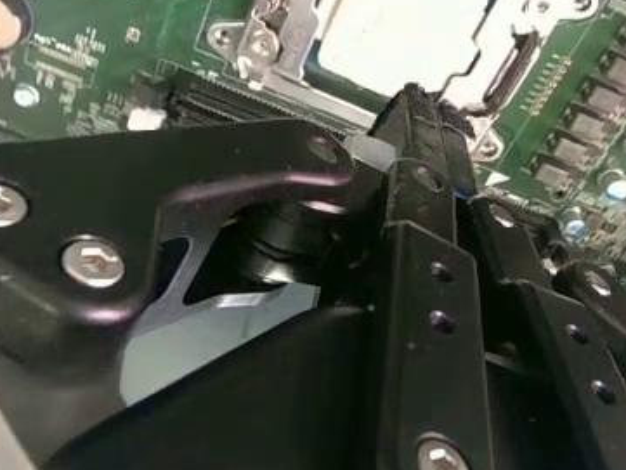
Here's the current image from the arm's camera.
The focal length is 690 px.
Q1. Depth difference? the spot at pixel (202, 78) vs. the spot at pixel (40, 358). (Unit: inches) Return JSON.
A1. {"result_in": 5.9}

Q2. Give the range difference of the spot at pixel (25, 25) relative to the spot at pixel (49, 148). (Unit: inches) Return JSON.
A2. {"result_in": 5.0}

Q3. Straight-line distance, the spot at pixel (25, 25) to the spot at pixel (40, 358)? (Unit: inches) Return JSON.
A3. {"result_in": 6.7}

Q4. Tell me: the spot at pixel (61, 293) or the spot at pixel (221, 28), which is nearer the camera? Return JSON.
A4. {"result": "spot at pixel (61, 293)"}

Q5. Give me the range from the camera to the spot at pixel (314, 65). (Unit: inches) Return JSON.
A5. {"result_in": 8.2}

Q6. Work out how far the spot at pixel (61, 293) is from the spot at pixel (221, 28). (Unit: inches) Return JSON.
A6. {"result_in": 6.1}

Q7. What's the distance between the spot at pixel (202, 78) and the spot at pixel (49, 148)? (Unit: inches) Return JSON.
A7. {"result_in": 5.6}

